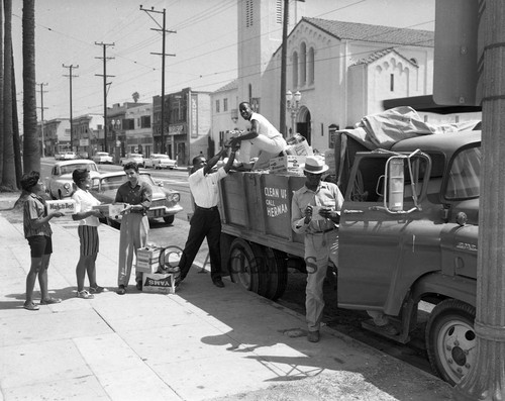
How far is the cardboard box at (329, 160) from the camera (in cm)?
698.2
